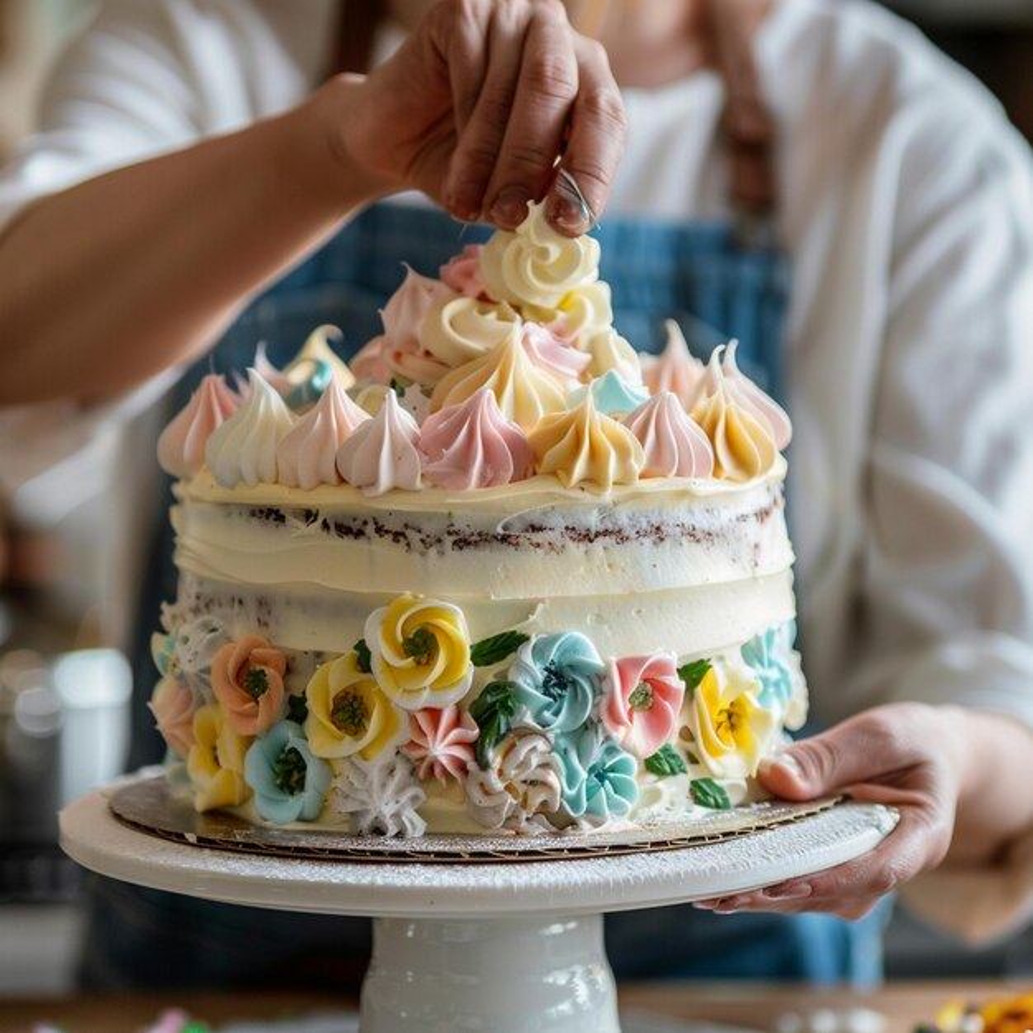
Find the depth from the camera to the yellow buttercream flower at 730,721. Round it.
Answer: The yellow buttercream flower at 730,721 sits about 86 cm away.
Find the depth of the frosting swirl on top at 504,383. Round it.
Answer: The frosting swirl on top at 504,383 sits about 85 cm away.
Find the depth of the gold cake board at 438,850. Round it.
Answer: The gold cake board at 438,850 sits about 78 cm away.
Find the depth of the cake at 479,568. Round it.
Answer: The cake at 479,568 sits about 82 cm away.
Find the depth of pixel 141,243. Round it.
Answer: Pixel 141,243 sits about 104 cm away.
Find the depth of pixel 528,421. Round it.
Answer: Pixel 528,421 sits about 85 cm away.
